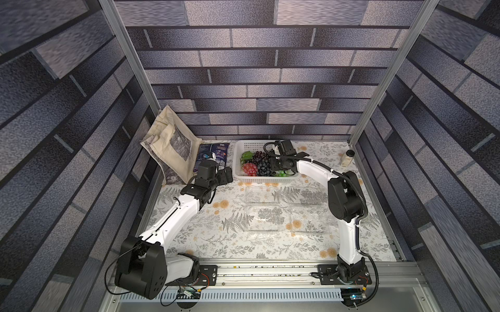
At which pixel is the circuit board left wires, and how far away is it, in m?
(183, 292), 0.721 m
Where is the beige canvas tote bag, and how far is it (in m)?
(173, 147), 0.960 m
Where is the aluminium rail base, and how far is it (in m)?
(276, 286), 0.738 m
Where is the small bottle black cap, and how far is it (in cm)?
(348, 156), 104.3 cm
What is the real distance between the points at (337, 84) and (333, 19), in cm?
30.1
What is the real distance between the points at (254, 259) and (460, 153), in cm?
82.7
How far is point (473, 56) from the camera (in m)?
0.574
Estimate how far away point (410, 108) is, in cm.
81.0
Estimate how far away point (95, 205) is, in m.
0.666
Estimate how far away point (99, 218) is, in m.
0.686
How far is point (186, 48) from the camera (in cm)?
84.2
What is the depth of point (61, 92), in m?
0.541
